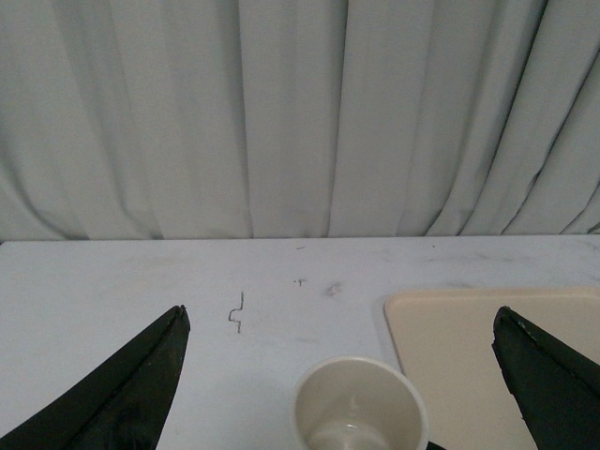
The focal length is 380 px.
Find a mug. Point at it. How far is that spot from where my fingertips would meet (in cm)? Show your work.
Where the fingertips would meet: at (332, 309), depth ≈ 10.2 cm
Mug: at (358, 404), depth ≈ 32.9 cm
Forward = object depth - fingertip depth = 32.9 - 10.2 = 22.7 cm
Right of the fingertips ≈ 4.3 cm
Down from the fingertips ≈ 13.2 cm
Distance = sqrt(forward^2 + right^2 + down^2) = sqrt(22.7^2 + 4.3^2 + 13.2^2) = 26.6 cm
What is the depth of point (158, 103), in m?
0.46
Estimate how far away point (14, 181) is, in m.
0.52
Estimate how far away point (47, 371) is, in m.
0.39
